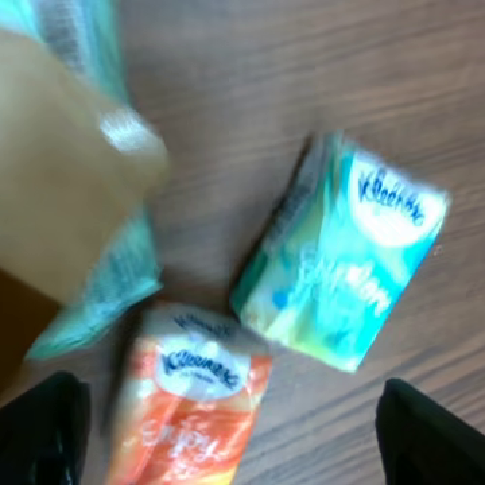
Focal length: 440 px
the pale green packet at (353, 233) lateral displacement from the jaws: right: 42 mm
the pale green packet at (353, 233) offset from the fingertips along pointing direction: 62 mm
